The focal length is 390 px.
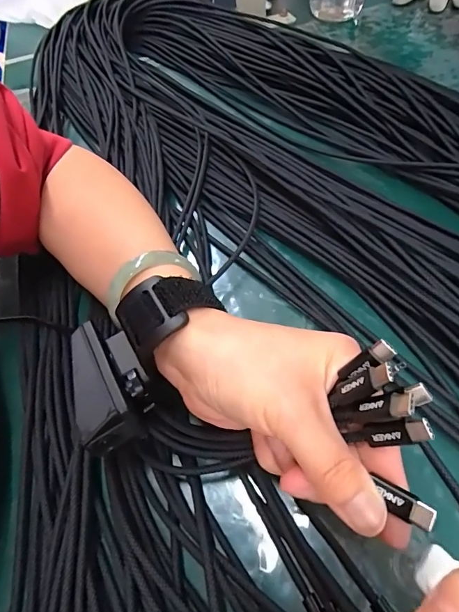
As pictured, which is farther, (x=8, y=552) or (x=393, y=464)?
(x=8, y=552)

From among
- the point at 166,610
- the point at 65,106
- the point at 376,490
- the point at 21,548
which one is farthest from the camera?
the point at 65,106

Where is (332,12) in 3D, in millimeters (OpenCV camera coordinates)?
(141, -399, 498)

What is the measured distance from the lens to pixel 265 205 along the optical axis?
308mm

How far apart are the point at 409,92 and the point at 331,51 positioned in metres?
0.10

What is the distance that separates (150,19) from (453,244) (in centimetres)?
47.5

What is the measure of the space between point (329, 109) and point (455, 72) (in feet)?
0.56

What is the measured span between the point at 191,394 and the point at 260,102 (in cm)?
34.4

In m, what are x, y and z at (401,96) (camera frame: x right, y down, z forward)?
(0.158, -0.192, 0.338)

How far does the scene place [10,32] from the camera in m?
0.61

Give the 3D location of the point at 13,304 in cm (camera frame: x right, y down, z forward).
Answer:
(-17.0, -0.2, 31.6)

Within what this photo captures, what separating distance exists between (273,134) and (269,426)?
0.31 meters

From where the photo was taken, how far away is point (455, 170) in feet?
0.95

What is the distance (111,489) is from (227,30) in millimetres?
475

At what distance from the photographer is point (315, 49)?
38.7cm

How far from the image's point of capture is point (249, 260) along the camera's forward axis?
0.973 feet

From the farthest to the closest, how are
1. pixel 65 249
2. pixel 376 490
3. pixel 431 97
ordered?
pixel 431 97 → pixel 65 249 → pixel 376 490

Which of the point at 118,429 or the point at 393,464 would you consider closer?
the point at 393,464

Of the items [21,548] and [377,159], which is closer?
[21,548]

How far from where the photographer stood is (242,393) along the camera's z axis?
6.36 inches

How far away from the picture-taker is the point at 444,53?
0.42 metres

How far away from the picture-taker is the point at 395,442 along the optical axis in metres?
0.15

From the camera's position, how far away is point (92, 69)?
1.381 feet
